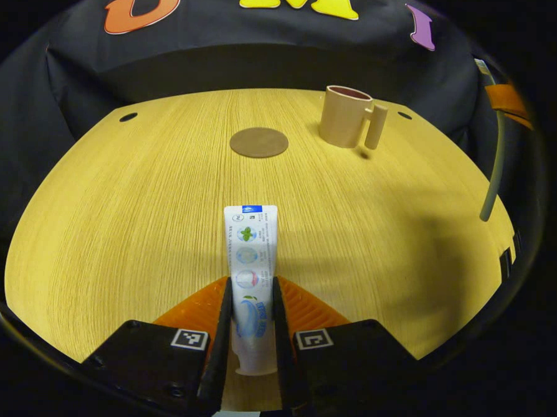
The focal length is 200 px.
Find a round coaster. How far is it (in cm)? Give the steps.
Position in the image: (255, 142)
Endpoints: (230, 142), (288, 142)
Size in pixels = 288 - 230 = 58 px
True size ≈ 8.8 cm
Distance from the camera = focal length · true size / size in pixels = 200 · 8.8 / 58 = 30.3 cm
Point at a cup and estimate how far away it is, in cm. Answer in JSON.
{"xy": [347, 101], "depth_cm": 22.2}
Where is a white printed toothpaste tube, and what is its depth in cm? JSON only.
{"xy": [250, 220], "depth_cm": 13.5}
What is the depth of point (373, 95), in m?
0.494
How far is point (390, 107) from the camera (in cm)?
47.6
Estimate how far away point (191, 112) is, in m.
0.381
